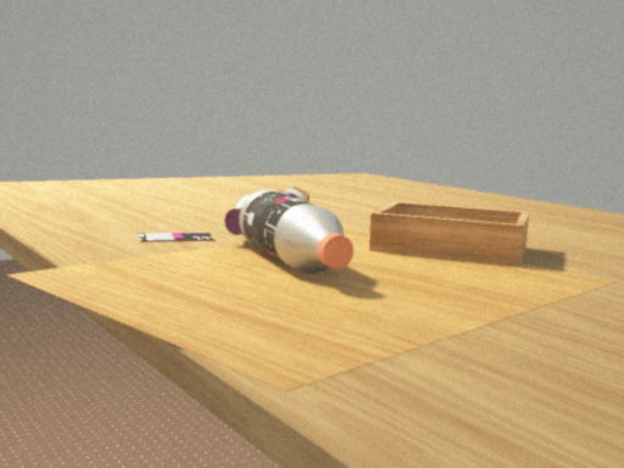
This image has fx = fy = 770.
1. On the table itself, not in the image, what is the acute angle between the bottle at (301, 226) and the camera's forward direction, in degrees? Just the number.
23
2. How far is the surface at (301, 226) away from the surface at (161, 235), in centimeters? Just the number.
25.8
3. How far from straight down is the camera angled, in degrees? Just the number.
80
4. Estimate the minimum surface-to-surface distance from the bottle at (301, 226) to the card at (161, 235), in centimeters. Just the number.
5.5
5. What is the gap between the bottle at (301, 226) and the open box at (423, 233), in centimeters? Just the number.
7.5
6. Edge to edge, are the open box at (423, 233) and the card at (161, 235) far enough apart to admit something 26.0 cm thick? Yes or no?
No.
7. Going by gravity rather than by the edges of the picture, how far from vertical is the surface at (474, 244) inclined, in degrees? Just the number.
0
